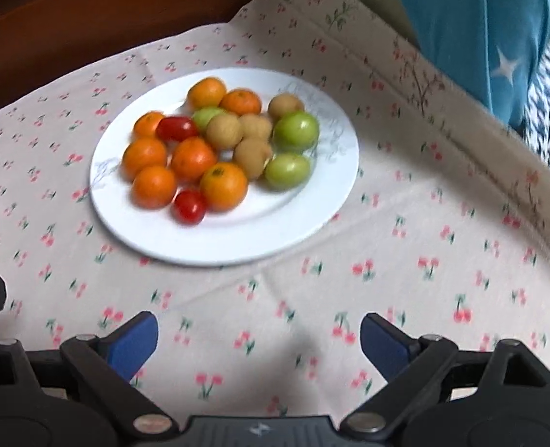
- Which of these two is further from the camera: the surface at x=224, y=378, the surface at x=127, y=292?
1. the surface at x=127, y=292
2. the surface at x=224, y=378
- 1. the surface at x=127, y=292
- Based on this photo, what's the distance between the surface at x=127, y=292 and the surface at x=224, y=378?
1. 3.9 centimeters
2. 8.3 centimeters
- 2. 8.3 centimeters
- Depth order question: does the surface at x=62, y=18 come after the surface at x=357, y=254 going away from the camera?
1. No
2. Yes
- 2. Yes
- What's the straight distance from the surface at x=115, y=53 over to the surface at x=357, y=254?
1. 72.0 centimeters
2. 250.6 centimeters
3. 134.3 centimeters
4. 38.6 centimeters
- 4. 38.6 centimeters
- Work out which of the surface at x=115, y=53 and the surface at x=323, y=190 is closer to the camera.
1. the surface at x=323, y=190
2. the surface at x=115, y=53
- 1. the surface at x=323, y=190
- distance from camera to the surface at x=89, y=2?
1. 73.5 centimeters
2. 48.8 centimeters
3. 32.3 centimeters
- 3. 32.3 centimeters
